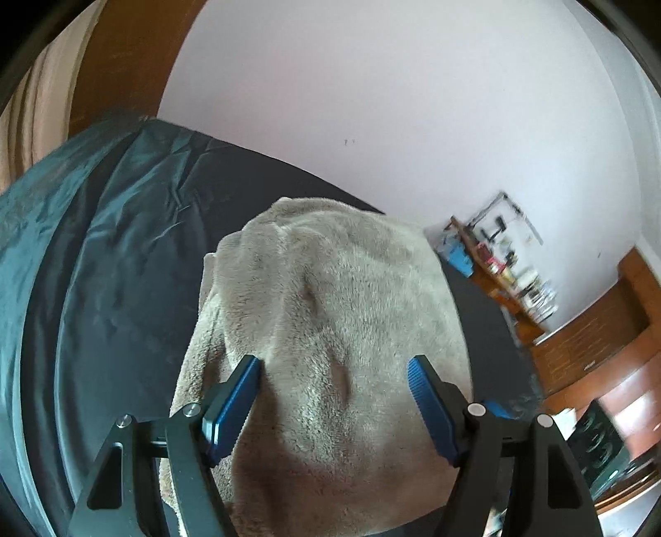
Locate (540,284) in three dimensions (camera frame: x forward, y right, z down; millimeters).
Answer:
(1997, 2123, -34)

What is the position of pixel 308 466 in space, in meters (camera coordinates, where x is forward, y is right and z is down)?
(0.096, -0.012, 0.082)

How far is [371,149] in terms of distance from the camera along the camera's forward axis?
1.433 m

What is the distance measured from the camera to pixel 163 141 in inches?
10.36

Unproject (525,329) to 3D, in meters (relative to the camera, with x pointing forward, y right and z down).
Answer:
(2.016, 1.911, 0.409)

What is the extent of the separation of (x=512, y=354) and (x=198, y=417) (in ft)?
2.228

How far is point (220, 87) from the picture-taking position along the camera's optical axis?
3.630ft

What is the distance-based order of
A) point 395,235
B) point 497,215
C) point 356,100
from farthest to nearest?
point 497,215
point 356,100
point 395,235

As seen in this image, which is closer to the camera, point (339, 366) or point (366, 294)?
point (339, 366)

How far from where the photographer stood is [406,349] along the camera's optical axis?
16.0cm

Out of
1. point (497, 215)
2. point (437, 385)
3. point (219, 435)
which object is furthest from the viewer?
point (497, 215)

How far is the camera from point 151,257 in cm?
18.0

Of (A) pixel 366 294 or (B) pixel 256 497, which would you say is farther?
(A) pixel 366 294

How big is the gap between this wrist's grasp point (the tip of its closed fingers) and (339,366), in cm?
0.7

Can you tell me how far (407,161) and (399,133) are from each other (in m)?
0.203

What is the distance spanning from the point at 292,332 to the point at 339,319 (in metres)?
0.032

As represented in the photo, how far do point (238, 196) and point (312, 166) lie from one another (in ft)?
4.591

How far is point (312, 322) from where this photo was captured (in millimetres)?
138

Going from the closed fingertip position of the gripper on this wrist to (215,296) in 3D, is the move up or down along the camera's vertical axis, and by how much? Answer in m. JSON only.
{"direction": "up", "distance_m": 0.030}

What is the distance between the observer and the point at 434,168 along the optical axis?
148.2 cm

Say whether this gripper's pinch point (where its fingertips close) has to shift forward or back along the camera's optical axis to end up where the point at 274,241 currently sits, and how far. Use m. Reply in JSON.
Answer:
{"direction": "forward", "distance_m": 0.038}

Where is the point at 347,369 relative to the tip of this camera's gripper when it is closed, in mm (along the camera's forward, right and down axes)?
(2, 7, 9)

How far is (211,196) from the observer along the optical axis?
0.867 feet

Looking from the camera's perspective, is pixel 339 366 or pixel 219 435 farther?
pixel 339 366

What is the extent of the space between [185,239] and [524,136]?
6.653ft

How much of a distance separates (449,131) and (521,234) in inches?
44.56

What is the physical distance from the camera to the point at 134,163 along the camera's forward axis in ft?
0.695
